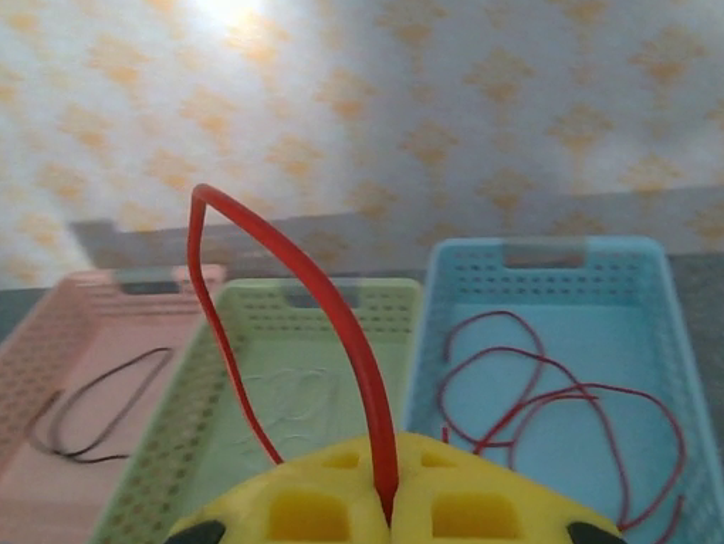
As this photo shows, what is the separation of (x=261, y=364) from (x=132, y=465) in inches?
6.87

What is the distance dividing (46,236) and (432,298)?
51.4 cm

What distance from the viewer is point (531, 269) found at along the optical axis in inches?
21.17

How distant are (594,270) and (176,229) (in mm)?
473

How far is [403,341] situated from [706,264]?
329 millimetres

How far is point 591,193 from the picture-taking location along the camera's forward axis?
0.555 metres

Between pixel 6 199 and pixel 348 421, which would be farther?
pixel 6 199

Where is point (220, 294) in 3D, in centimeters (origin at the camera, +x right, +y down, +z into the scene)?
(-14.0, 2.2, 56.2)

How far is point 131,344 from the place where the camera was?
25.85 inches

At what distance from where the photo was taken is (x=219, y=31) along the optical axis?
0.499 m

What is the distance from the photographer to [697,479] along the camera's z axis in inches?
14.29

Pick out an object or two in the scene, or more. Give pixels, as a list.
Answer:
- thin white cable (301,415)
- red cable (349,343)

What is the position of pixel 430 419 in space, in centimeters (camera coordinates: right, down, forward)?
(6.1, 12.9, 48.7)

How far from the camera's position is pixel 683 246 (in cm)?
58.0

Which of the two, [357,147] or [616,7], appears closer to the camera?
[616,7]

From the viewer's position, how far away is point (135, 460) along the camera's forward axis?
1.451ft

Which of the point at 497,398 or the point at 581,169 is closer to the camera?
the point at 497,398

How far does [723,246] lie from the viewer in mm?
571
